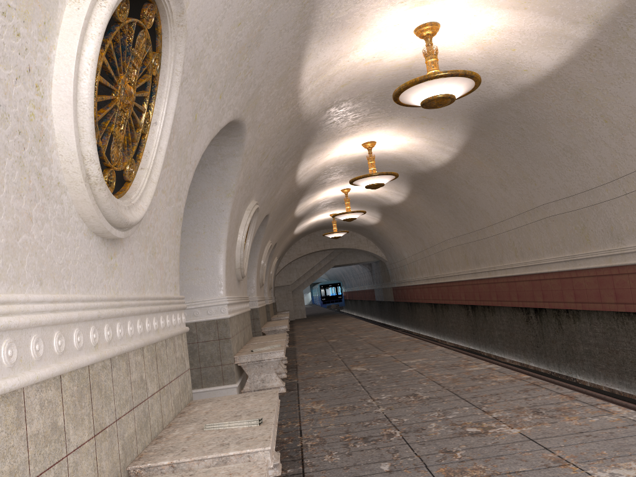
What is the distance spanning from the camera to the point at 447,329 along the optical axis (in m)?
17.9

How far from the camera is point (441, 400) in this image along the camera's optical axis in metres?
5.12

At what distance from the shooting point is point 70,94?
1806mm

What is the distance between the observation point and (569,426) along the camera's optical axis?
3.80 meters

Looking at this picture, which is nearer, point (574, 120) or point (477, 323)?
point (574, 120)

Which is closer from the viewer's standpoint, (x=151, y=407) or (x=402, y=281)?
(x=151, y=407)

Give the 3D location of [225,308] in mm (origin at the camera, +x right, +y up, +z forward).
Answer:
(-1112, -844, 6596)

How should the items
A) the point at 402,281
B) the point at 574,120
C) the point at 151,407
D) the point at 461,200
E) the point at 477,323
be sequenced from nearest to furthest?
the point at 151,407
the point at 574,120
the point at 461,200
the point at 477,323
the point at 402,281

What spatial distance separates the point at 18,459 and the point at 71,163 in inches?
37.5

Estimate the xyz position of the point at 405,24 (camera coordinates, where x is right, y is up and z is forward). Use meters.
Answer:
(0.98, 2.41, 6.19)

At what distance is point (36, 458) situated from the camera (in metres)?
1.57

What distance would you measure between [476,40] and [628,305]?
4.41 metres

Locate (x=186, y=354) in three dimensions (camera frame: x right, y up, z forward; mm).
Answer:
(-918, -805, 3830)

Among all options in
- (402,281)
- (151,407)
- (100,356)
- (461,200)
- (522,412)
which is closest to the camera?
(100,356)

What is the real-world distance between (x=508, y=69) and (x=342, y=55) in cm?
245

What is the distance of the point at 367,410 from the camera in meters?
5.07

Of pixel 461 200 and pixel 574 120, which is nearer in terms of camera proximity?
pixel 574 120

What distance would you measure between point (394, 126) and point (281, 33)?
5805 mm

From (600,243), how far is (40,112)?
850 centimetres

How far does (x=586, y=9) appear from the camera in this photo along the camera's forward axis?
18.6 ft

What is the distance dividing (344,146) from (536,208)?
381 centimetres

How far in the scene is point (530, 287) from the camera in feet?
36.6

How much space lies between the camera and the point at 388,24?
606 centimetres
